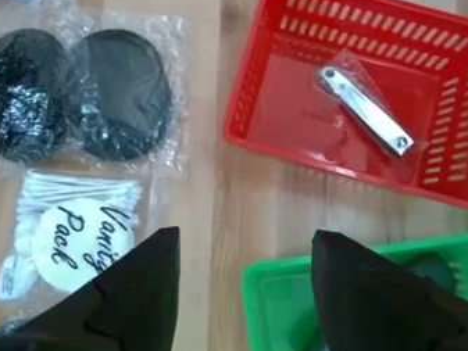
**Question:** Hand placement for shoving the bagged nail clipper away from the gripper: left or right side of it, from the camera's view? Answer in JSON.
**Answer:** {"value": "left"}

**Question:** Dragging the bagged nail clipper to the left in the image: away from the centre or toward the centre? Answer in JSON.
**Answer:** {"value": "toward the centre"}

